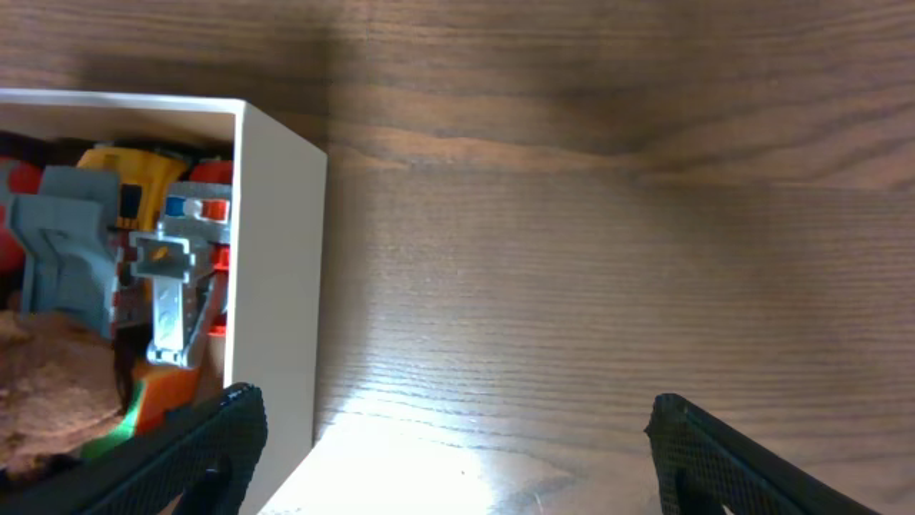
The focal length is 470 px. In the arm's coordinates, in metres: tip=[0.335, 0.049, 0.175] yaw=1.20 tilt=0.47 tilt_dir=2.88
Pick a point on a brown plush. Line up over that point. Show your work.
Brown plush: at (62, 405)
Spot straight below the gripper: (470, 326)
Error right in the picture ≈ -0.170 m
Error up in the picture ≈ -0.026 m
Picture right, in the arm's axes = (cos(yaw), sin(yaw)) = (cos(1.20), sin(1.20)) = (0.362, 0.932)
Picture up, in the arm's axes = (-sin(yaw), cos(yaw)) = (-0.932, 0.362)
Move = error right × picture right + error up × picture up = -0.170 × (0.362, 0.932) + (-0.026) × (-0.932, 0.362) = (-0.037, -0.168) m
Target = tip + move = (0.335, 0.049) + (-0.037, -0.168) = (0.298, -0.119) m
Distance to move = √((-0.037)² + (-0.168)²) = 0.172 m
Lined up before the move (within 0.02 m)? 0.172 ≥ 0.02, so no
